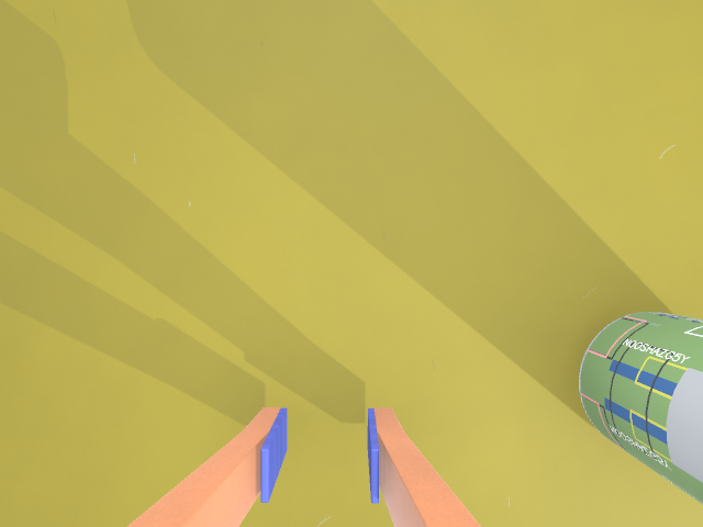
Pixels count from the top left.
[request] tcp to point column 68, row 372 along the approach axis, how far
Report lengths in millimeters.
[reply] approximately 6 millimeters
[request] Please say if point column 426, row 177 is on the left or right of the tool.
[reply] right
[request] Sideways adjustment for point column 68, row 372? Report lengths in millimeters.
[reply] left by 100 millimeters
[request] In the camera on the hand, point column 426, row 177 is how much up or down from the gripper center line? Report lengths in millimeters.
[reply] up by 93 millimeters
